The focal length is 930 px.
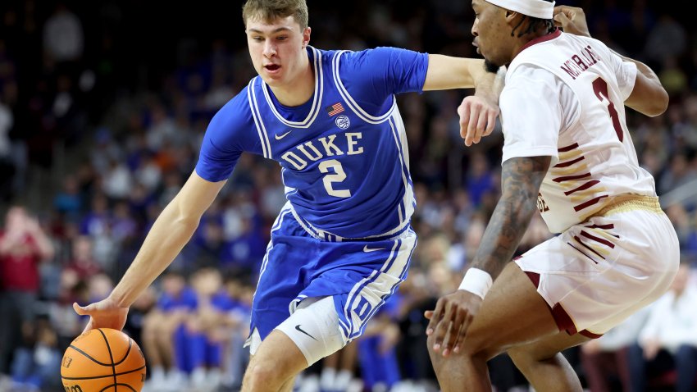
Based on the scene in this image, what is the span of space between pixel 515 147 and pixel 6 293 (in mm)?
12692

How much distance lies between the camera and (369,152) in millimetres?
5719

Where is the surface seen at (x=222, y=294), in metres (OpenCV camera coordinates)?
(-2.04, 1.60, 15.06)

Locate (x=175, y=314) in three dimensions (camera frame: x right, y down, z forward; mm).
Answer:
(-2801, 1923, 15055)

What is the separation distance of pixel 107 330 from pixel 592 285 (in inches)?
122

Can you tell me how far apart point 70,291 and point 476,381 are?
11.7 meters

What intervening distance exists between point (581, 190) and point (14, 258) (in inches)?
488

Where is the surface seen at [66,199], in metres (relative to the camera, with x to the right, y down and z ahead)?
(-5.41, 0.07, 17.83)

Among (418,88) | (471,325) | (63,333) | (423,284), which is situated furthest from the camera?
(63,333)

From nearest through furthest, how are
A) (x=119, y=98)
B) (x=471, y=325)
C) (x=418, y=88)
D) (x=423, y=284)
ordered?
(x=471, y=325) < (x=418, y=88) < (x=423, y=284) < (x=119, y=98)

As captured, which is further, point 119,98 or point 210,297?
point 119,98

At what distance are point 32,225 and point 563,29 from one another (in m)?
12.2

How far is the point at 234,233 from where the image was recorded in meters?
16.9

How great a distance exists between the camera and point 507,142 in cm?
418

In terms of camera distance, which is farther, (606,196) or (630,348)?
(630,348)

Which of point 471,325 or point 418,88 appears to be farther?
point 418,88

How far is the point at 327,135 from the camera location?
5.66 metres

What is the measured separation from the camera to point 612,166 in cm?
460

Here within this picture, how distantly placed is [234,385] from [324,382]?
4.91 feet

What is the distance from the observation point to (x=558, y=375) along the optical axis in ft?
17.0

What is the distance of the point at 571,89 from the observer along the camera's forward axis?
14.6 ft

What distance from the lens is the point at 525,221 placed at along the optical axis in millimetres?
4012

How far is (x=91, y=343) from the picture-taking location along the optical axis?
5.88 m
